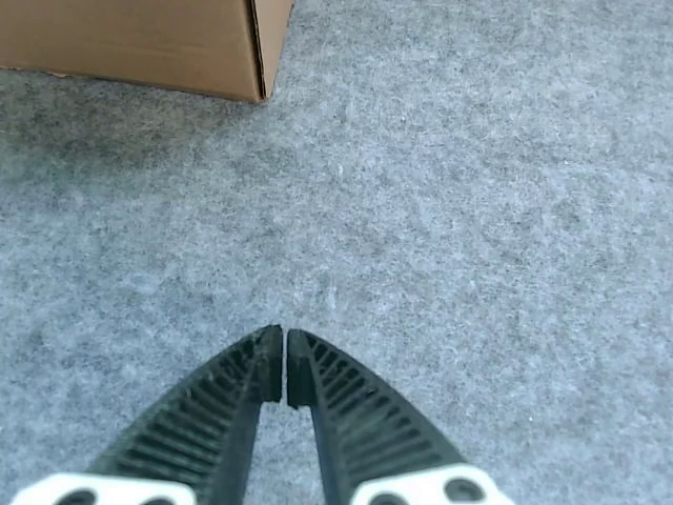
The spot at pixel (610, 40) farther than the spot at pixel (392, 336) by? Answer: roughly 4.7 cm
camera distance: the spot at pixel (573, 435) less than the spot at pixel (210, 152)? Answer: yes
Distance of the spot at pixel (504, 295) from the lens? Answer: roughly 17.0 cm
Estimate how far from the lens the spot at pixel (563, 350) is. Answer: roughly 16.5 cm
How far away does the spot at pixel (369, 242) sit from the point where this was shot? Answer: roughly 17.3 cm
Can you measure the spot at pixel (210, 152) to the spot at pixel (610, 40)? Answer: roughly 17.9 cm
